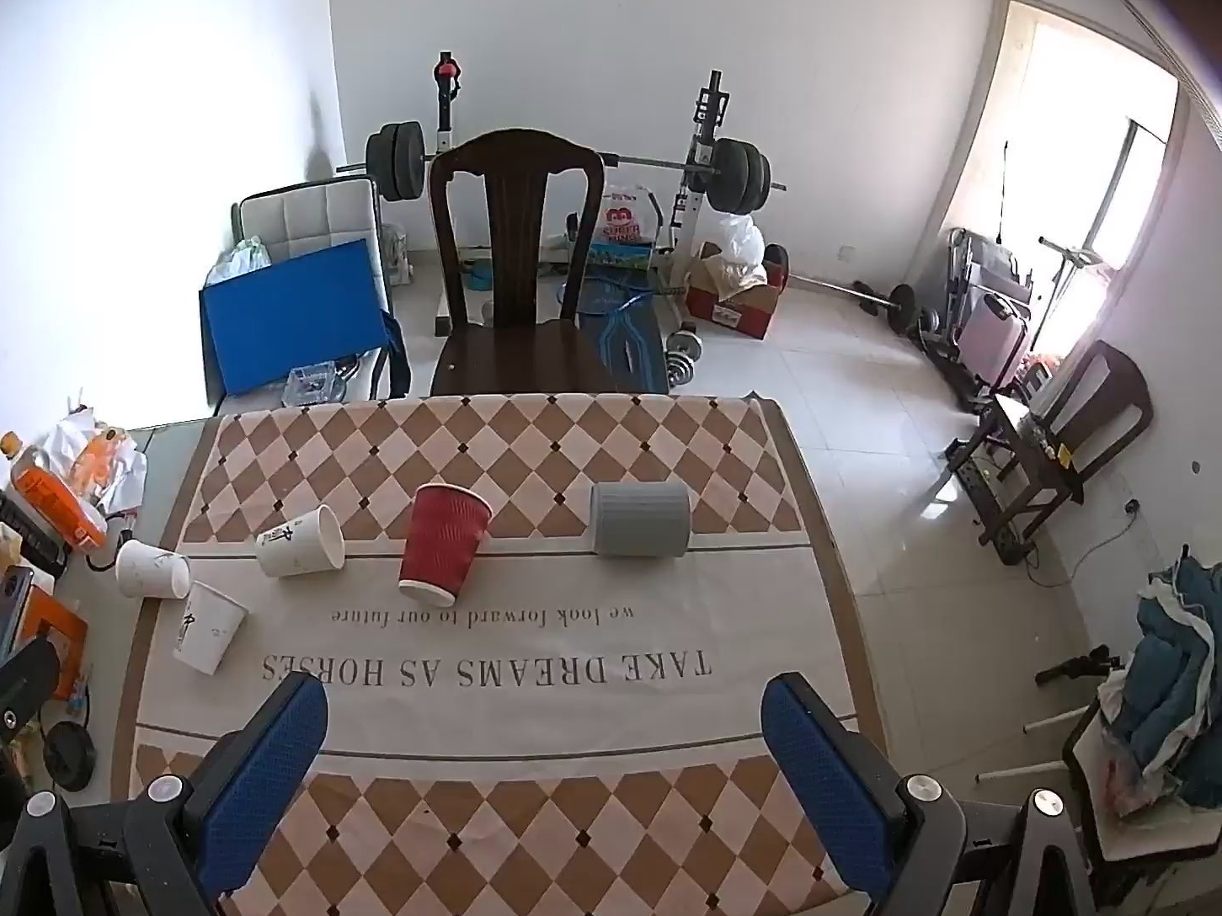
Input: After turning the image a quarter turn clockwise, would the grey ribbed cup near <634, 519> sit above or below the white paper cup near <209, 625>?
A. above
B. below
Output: B
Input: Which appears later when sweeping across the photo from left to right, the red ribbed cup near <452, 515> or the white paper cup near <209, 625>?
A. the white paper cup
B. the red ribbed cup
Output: B
